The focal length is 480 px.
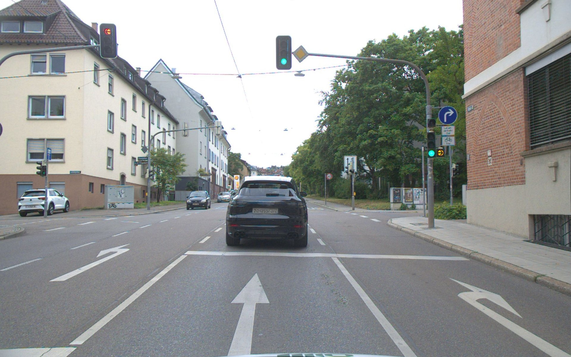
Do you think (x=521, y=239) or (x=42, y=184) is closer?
(x=521, y=239)

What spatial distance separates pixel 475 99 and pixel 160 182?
38.2 metres

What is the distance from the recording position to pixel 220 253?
10.3 metres

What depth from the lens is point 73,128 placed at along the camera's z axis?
33.5 m

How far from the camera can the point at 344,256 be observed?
10.3 meters

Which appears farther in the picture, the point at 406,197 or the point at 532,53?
the point at 406,197

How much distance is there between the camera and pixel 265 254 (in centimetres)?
1026

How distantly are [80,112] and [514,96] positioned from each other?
29.2 metres

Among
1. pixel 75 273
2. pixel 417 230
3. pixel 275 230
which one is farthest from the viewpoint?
pixel 417 230

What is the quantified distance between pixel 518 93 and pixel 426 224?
18.0ft

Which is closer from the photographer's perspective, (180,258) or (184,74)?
(180,258)

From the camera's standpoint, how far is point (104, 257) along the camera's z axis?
1013 cm

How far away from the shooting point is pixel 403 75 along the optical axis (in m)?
46.8

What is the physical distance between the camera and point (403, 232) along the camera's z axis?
1590 centimetres

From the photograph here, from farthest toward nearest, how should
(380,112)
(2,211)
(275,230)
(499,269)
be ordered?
(380,112) > (2,211) > (275,230) > (499,269)

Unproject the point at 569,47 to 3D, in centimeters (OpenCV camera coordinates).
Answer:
(636, -278, 1095)

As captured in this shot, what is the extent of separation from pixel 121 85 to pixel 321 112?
24.1m

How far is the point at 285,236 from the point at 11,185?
2945 cm

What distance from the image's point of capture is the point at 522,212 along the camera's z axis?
507 inches

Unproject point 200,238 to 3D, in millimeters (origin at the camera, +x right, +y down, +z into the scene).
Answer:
(-2457, 1650, 13198)

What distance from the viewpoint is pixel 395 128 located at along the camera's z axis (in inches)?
1515

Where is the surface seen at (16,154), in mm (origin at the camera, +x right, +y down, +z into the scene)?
(-18994, -1371, 33291)

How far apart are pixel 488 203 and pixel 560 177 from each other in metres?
3.86
